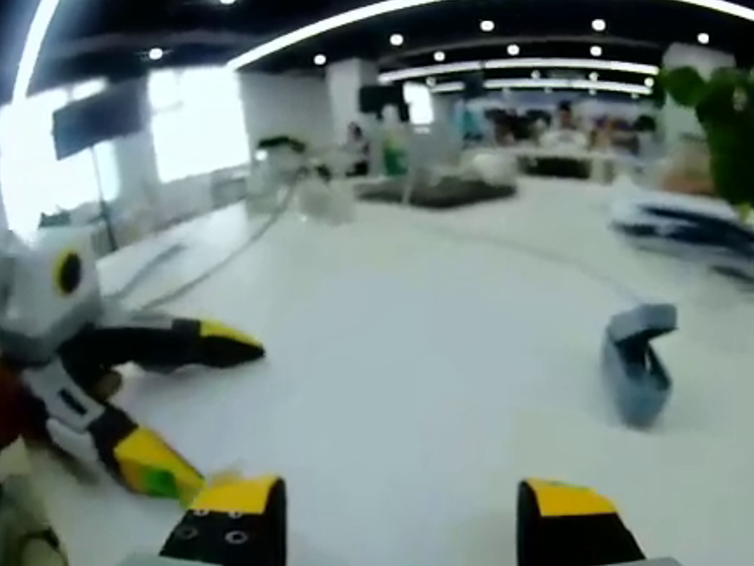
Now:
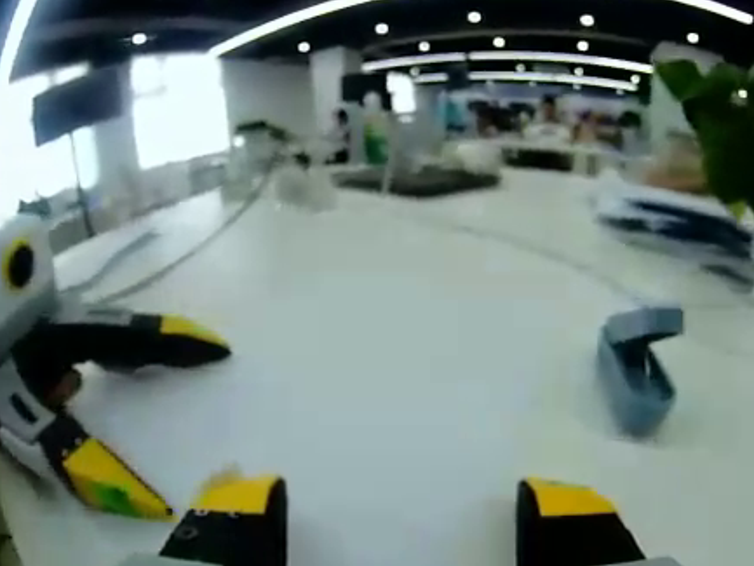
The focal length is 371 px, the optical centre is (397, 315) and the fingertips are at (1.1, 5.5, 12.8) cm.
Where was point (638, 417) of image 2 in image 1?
[637, 406]
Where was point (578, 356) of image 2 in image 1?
[584, 356]
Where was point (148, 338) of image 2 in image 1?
[189, 341]
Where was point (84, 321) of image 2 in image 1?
[127, 325]
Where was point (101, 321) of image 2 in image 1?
[144, 325]
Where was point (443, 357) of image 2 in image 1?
[459, 357]
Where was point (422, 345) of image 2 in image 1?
[440, 346]
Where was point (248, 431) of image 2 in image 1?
[275, 427]
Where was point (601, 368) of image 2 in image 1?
[605, 366]
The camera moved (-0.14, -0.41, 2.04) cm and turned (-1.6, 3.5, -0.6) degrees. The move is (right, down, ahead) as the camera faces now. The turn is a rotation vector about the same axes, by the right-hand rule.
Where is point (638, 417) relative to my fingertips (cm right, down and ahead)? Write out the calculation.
In image 1: (637, 406)
Lens distortion: noticeable, but triangulation still works here
With the camera's turn undone = (637, 406) rotated by (1.6, -3.5, 0.6) degrees = (604, 394)
Parallax in x = 604 - 638 = -34 px
Pixels from centre = 604 - 397 = 207 px
Depth = (focal length * move right - pixels from centre * move ahead) / parallax = (371 * (-0.14) - 207 * 2.04) / (-34) = (-51.94 - 422.28) / (-34) = -474.22 / (-34) = 13.9 cm
Right of the camera ≈ 11.0 cm
Down from the camera ≈ 4.7 cm
Offset = (right, down, depth) - fingertips = (11.0, 4.7, 13.9) - (1.1, 5.5, 12.8) = (9.9, -0.8, 1.1) cm
If I closed now, would that point be between the fingertips? no
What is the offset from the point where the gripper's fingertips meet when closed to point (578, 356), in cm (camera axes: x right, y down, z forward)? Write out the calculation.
In image 1: (584, 356)
Lens distortion: too large to triangulate
Depth by eye ≈ 20.1 cm
Right of the camera ≈ 10.8 cm
Down from the camera ≈ 2.4 cm
Offset = (right, down, depth) - fingertips = (10.8, 2.4, 20.1) - (1.1, 5.5, 12.8) = (9.7, -3.1, 7.3) cm
If I closed now, would that point be between the fingertips? no
